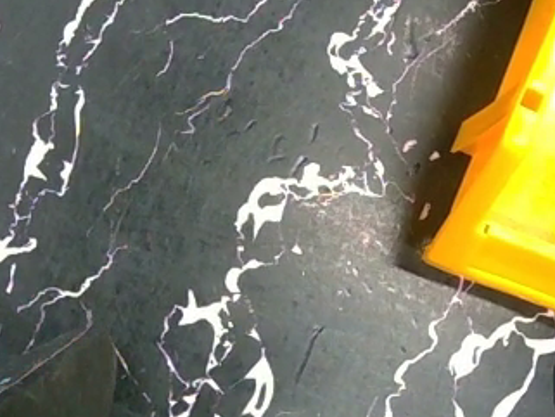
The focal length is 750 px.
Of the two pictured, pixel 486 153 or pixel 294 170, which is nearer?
pixel 486 153

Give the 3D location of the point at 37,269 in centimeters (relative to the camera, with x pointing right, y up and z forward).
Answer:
(-9.4, -2.4, 30.1)

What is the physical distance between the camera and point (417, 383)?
0.306 meters

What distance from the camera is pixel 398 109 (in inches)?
12.51

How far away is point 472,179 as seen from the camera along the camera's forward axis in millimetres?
260

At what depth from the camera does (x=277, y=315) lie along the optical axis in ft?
1.002

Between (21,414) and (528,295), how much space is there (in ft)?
0.709

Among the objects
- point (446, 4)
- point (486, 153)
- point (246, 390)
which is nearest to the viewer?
point (486, 153)

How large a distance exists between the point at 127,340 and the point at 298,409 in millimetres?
74

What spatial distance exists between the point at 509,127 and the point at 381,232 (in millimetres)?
86

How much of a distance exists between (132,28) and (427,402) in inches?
7.71

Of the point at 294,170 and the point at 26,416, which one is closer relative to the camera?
the point at 26,416

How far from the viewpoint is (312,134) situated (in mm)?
314

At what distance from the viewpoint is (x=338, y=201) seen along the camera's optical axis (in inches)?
12.28

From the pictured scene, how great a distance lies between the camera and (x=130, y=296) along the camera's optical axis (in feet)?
0.992

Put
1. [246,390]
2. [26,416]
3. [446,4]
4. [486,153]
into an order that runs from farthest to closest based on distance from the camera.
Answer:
[446,4]
[246,390]
[486,153]
[26,416]

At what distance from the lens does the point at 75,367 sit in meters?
0.131

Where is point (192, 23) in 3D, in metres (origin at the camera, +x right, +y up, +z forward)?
(-0.034, 0.075, 0.316)

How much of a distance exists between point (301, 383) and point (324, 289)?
3.9 centimetres

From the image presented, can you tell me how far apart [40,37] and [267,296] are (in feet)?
0.451

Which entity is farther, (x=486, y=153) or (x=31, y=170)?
(x=31, y=170)

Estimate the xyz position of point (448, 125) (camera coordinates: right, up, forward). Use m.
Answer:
(0.074, 0.035, 0.319)

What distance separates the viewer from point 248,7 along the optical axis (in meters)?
0.318
